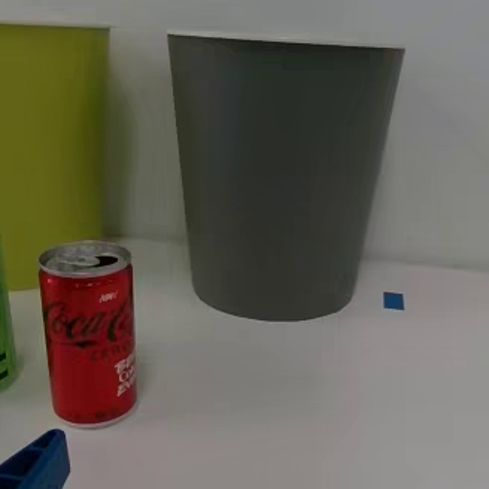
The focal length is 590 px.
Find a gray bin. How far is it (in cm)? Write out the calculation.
Position in the image: (285, 178)
Edges: (266, 321), (285, 41)
Size in the image = √((285 - 266)² + (321 - 41)²) = 281 px
Real size ≈ 22.9 cm
Distance = focal length · real size / size in the image = 590 · 22.9 / 281 = 48.1 cm
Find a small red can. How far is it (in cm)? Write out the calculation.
Position in the image: (91, 337)
Edges: (82, 242), (100, 424)
Size in the image = √((100 - 82)² + (424 - 242)²) = 183 px
Real size ≈ 11.2 cm
Distance = focal length · real size / size in the image = 590 · 11.2 / 183 = 36.1 cm
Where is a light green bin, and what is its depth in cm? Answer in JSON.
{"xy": [18, 143], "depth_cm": 47.6}
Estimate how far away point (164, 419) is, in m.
0.372
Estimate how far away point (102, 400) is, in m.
0.351
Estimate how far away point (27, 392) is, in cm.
38.8
